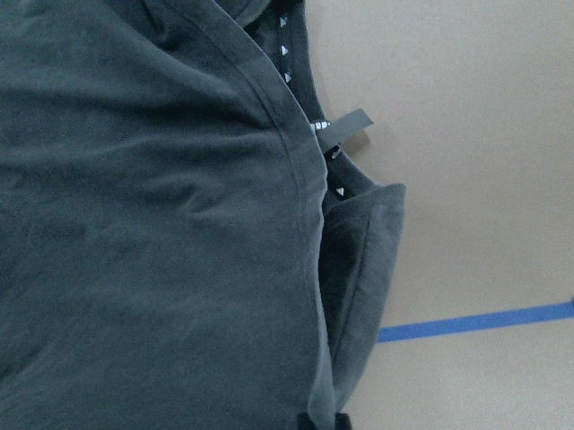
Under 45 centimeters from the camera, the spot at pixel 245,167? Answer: Yes
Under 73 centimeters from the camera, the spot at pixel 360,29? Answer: Yes
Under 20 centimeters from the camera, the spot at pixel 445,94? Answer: No
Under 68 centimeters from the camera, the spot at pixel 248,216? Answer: Yes
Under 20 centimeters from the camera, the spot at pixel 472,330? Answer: No
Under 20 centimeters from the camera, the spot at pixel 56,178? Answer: No
